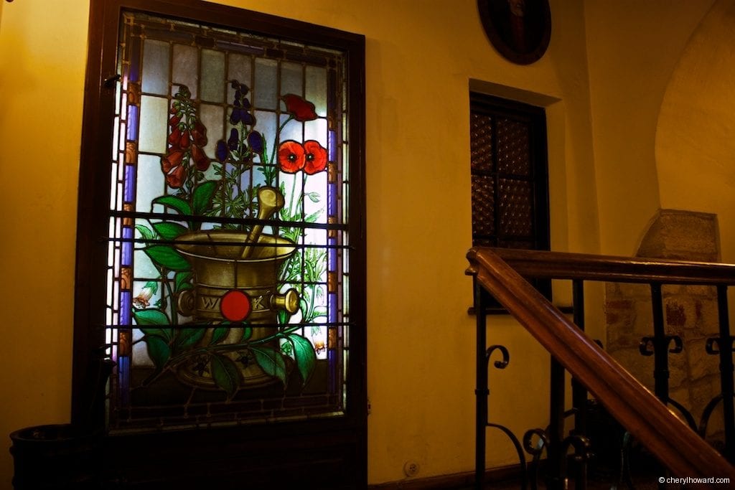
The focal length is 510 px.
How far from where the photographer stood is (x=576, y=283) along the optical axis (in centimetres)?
105

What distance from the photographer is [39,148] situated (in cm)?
194

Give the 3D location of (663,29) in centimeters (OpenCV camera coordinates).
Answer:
(166, -121, 287)

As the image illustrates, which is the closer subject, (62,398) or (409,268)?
(62,398)

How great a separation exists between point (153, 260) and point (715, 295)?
299 centimetres

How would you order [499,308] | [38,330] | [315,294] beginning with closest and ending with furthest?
[38,330]
[315,294]
[499,308]

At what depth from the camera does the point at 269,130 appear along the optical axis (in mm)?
2295

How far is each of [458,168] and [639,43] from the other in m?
1.37

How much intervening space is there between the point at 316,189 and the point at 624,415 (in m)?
1.78

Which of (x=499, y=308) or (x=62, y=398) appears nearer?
(x=62, y=398)

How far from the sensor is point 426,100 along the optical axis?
2.67 metres

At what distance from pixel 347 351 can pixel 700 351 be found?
1.98m

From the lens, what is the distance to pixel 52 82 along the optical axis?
1.98 metres

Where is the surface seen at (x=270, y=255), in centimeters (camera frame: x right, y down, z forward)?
(-42, 4, 224)

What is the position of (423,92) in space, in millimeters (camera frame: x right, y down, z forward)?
(290, -794, 2670)

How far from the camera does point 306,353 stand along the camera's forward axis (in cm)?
226

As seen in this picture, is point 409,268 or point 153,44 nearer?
point 153,44

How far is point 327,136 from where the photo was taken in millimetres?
2404

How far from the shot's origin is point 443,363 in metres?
2.55

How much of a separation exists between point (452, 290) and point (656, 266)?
1567 mm

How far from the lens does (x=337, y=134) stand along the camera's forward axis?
7.96ft

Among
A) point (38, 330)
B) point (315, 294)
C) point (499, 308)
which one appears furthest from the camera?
point (499, 308)

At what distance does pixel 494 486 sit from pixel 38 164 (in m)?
2.51
